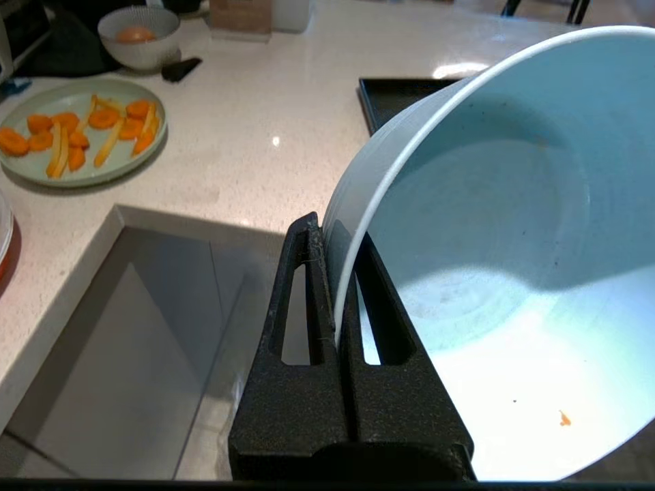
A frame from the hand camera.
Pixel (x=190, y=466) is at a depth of 104cm.
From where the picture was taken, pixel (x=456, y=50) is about 75cm away.
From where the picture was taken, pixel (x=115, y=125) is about 53cm away.
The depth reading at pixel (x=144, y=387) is 68cm.
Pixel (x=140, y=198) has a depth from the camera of 47cm.
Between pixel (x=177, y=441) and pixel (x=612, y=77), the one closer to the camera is pixel (x=612, y=77).
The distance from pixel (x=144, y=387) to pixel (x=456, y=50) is 75cm.
